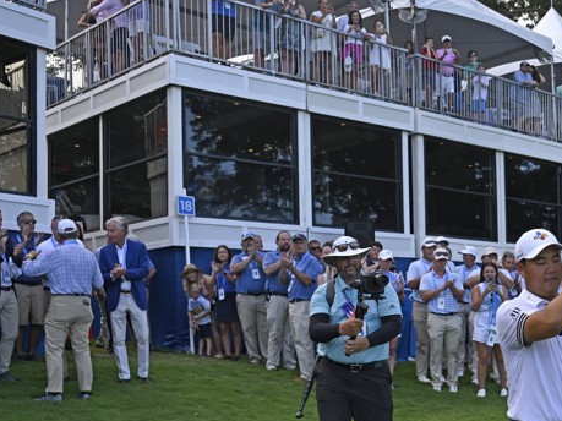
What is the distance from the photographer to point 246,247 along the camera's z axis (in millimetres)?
15461

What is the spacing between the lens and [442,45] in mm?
23107

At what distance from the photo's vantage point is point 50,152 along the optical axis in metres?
21.0

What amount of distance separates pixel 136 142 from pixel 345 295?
12.1 metres

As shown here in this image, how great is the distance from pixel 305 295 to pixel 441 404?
2623 mm

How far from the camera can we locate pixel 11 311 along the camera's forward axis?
12.6m

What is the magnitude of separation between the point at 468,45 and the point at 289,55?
777cm

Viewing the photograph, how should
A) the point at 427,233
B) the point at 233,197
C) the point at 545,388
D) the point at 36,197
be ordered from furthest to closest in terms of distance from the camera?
the point at 427,233
the point at 233,197
the point at 36,197
the point at 545,388

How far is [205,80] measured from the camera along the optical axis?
17.8 m

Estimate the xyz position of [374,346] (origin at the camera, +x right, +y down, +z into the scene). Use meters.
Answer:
(0.66, 0.97, 6.95)

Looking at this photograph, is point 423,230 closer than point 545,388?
No

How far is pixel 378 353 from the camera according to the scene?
7.02 metres

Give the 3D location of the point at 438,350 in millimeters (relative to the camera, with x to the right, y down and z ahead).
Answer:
(2325, 2063, 14269)

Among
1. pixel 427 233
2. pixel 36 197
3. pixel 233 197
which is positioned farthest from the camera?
pixel 427 233

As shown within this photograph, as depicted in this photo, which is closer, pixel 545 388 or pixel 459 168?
pixel 545 388

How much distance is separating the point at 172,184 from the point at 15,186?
3046 millimetres

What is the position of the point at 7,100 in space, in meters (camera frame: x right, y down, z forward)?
(-4.06, -1.62, 15.30)

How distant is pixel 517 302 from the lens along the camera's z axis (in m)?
4.81

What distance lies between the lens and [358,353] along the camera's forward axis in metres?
6.84

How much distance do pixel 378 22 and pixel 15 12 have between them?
32.6 feet

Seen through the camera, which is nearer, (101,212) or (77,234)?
(77,234)

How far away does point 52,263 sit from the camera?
37.2 ft

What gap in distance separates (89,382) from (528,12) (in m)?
28.0
